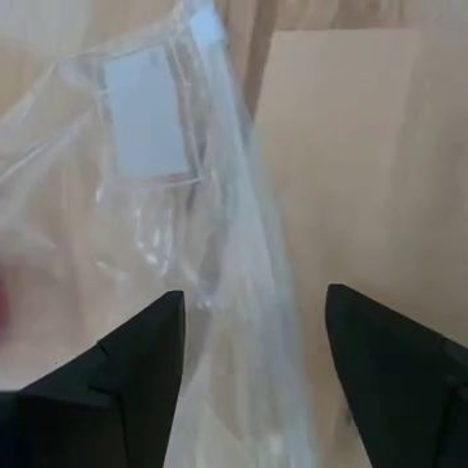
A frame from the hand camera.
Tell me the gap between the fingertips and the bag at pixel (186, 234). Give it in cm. 4.8 cm
